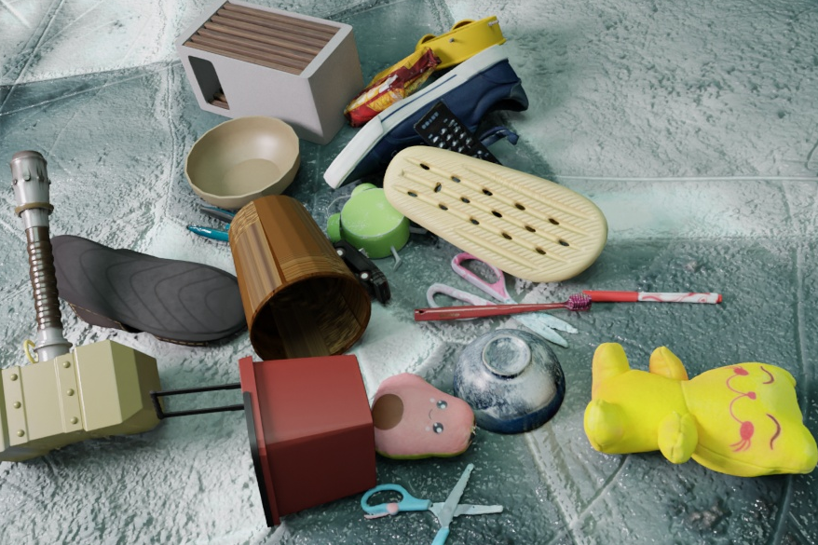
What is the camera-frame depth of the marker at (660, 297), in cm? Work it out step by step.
Opposite edges: (587, 296), (721, 298)
Actual span across the view ≈ 14.4 cm
Apparent span = √((721 − 587)² + (298 − 296)²) = 134 px
Focal length ≈ 850 px
Distance = focal length × actual span / apparent span = 850 × 14.4 / 134 = 91.3 cm
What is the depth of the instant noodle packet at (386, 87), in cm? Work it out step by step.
Opposite edges: (345, 116), (437, 56)
Actual span across the view ≈ 14.6 cm
Apparent span = √((437 − 345)² + (116 − 56)²) = 110 px
Distance = focal length × actual span / apparent span = 850 × 14.6 / 110 = 112.8 cm
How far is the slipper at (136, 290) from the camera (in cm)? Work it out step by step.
Opposite edges: (54, 272), (245, 314)
Actual span across the view ≈ 22.9 cm
Apparent span = √((245 − 54)² + (314 − 272)²) = 196 px
Distance = focal length × actual span / apparent span = 850 × 22.9 / 196 = 99.3 cm
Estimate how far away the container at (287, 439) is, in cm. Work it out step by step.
Opposite edges: (150, 394), (375, 482)
Actual span across the view ≈ 22.8 cm
Apparent span = √((375 − 150)² + (482 − 394)²) = 242 px
Distance = focal length × actual span / apparent span = 850 × 22.8 / 242 = 80.1 cm
